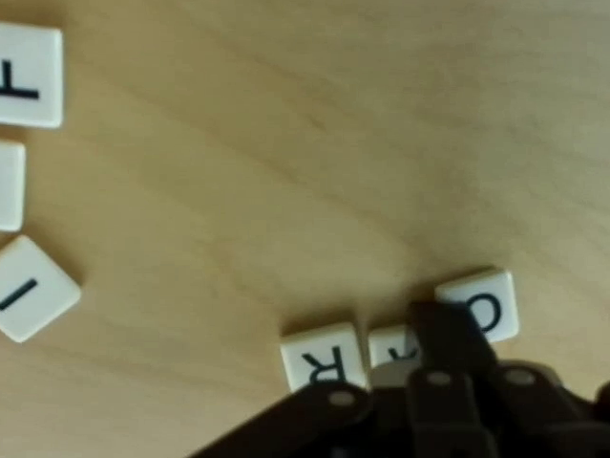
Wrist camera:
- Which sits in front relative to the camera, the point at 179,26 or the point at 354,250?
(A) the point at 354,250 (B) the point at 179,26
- B
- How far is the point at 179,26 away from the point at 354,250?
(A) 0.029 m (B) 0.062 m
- B
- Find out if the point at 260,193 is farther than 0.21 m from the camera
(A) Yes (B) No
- B
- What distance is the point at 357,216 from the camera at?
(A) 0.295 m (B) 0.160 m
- B
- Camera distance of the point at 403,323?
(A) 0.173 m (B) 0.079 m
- A
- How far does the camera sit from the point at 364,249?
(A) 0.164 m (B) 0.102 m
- A
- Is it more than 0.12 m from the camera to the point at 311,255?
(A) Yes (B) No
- A
